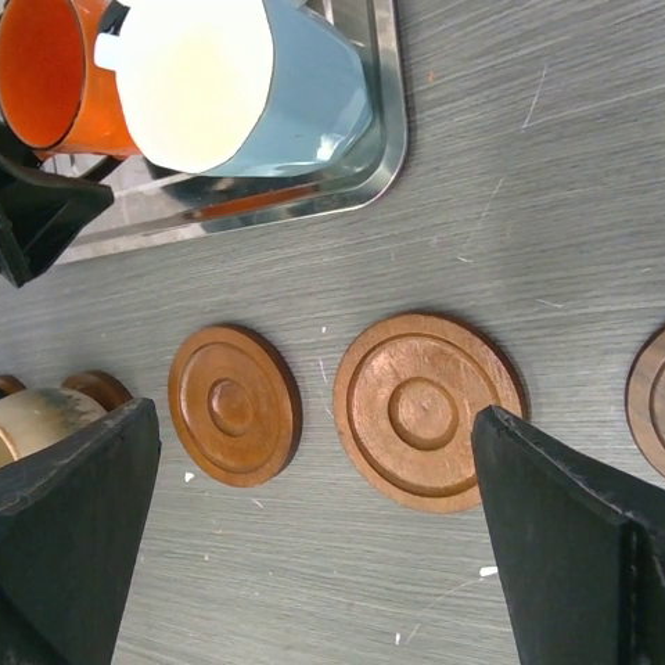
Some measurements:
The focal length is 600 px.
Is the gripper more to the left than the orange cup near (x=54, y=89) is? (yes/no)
No

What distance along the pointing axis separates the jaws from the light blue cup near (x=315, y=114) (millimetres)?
156 mm

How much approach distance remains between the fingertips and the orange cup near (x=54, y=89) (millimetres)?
277 mm

